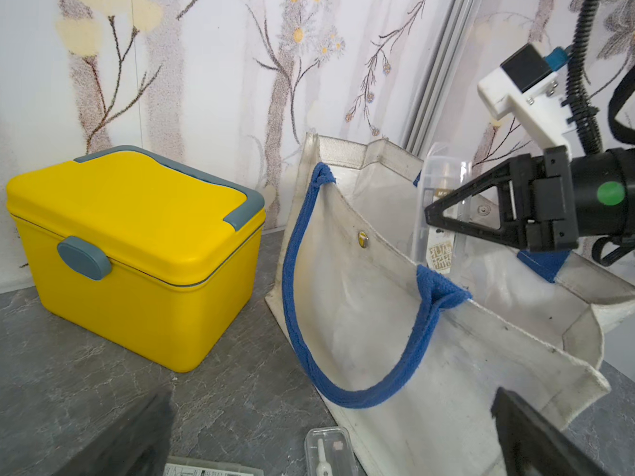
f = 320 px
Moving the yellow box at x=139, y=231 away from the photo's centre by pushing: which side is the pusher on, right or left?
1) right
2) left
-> 1
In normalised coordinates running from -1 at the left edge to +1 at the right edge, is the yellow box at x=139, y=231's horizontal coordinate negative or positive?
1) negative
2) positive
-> 1
